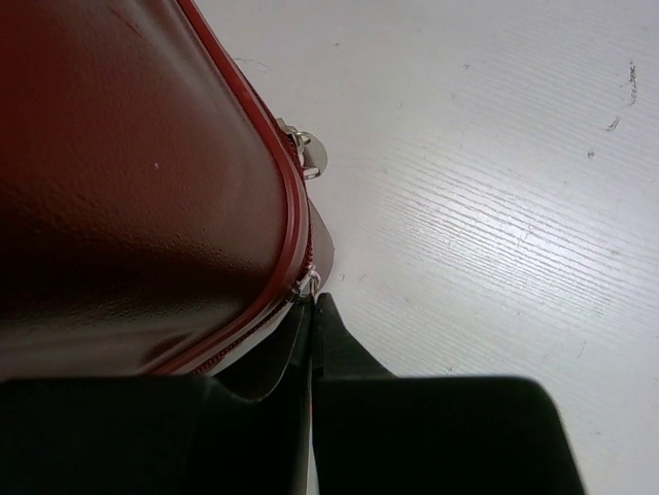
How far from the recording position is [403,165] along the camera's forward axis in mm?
258

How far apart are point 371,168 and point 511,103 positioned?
0.312 ft

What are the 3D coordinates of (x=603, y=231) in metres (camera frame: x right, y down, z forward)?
(0.159, -0.011, 0.235)

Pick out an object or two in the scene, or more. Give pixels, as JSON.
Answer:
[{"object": "zipper slider", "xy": [306, 281]}]

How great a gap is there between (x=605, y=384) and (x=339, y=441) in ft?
0.846

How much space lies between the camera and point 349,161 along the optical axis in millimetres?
264

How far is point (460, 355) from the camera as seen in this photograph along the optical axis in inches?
9.50

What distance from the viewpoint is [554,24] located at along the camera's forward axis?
9.90 inches

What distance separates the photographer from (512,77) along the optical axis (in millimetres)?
252

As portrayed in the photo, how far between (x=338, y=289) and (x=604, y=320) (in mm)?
155

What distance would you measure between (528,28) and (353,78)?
11.4cm

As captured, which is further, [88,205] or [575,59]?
[575,59]

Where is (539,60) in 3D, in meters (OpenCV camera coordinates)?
(0.129, -0.118, 0.251)

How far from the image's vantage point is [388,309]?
0.823 ft

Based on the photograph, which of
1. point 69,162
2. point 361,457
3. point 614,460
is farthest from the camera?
point 614,460

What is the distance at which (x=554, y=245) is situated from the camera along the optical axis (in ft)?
0.784

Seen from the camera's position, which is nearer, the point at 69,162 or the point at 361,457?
the point at 361,457

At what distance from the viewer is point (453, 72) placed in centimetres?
25.9
